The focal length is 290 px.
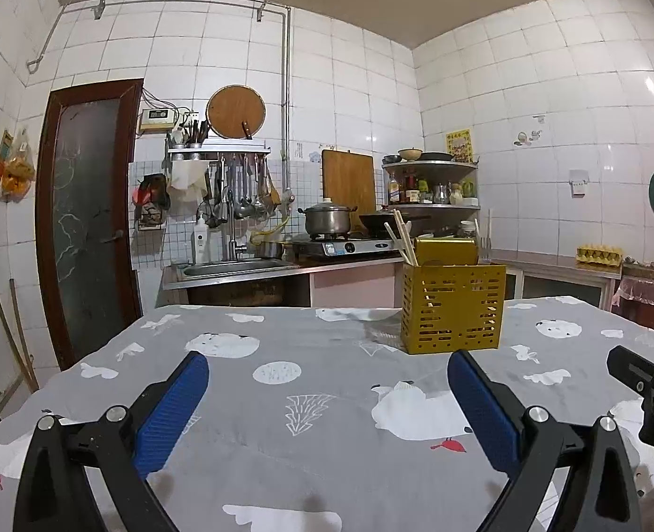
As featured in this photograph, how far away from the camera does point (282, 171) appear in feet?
5.71

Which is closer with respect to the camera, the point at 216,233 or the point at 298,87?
the point at 216,233

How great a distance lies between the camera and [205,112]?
1.45m

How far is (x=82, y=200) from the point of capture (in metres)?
1.16

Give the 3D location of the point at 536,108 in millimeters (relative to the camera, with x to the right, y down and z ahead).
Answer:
(1474, -1115, 1421)

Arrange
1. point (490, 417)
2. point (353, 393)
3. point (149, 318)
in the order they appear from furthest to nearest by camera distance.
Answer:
1. point (149, 318)
2. point (353, 393)
3. point (490, 417)

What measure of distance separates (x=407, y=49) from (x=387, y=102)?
838 mm

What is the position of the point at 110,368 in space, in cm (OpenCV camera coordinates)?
(-30.0, 14.0, 30.2)

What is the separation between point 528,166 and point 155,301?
8.384 ft

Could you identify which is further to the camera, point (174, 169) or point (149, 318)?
point (174, 169)

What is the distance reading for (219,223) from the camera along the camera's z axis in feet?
4.99

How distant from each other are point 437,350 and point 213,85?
183.5 cm

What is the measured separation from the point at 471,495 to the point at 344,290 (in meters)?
1.27

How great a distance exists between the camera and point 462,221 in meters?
2.06

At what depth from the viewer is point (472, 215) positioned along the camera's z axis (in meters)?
2.08

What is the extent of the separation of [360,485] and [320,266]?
1110mm

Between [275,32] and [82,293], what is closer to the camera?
[82,293]

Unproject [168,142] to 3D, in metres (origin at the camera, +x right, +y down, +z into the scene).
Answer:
(-0.870, -0.687, 1.331)

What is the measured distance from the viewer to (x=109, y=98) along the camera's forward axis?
1.12 metres

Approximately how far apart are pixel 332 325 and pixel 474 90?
2343 millimetres

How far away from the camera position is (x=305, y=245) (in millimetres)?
1529

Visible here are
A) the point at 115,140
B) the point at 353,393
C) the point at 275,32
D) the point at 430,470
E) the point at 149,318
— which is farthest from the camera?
the point at 275,32

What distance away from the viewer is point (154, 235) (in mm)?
1400
